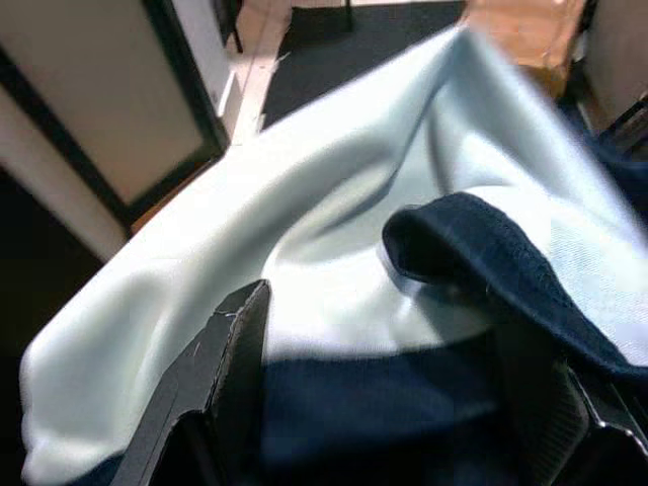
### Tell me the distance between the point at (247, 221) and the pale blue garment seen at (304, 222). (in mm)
Estimated: 16mm.

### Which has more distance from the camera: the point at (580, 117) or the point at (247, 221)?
The point at (580, 117) is further away.

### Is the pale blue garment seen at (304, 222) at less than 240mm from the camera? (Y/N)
Y.

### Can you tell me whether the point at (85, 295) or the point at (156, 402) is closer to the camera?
The point at (156, 402), I think.

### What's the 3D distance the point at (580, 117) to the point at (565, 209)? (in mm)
Roughly 1163mm.

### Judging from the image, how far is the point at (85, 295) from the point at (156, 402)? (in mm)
Roughly 48mm in a straight line.

